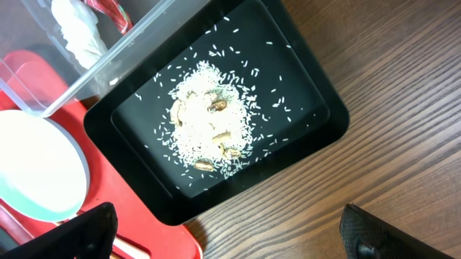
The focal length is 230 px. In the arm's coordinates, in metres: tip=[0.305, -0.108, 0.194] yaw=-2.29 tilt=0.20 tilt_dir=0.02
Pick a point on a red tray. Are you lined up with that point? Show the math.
Red tray: at (168, 242)
Where the gripper would land: (251, 112)
Offset right in the image ≈ -0.126 m
Offset up in the image ≈ -0.216 m
Image right, in the arm's axes = (cos(yaw), sin(yaw)) = (cos(-2.29), sin(-2.29)) = (-0.659, -0.752)
Image up, in the arm's axes = (-sin(yaw), cos(yaw)) = (0.752, -0.659)
Move = offset right × image right + offset up × image up = -0.126 × (-0.659, -0.752) + (-0.216) × (0.752, -0.659) = (-0.079, 0.237) m
Goal = tip + move = (0.305, -0.108) + (-0.079, 0.237) = (0.226, 0.129) m
Length of the move = √((-0.079)² + 0.237²) = 0.250 m
Lined up (within 0.02 m)? 0.250 ≥ 0.02, so no
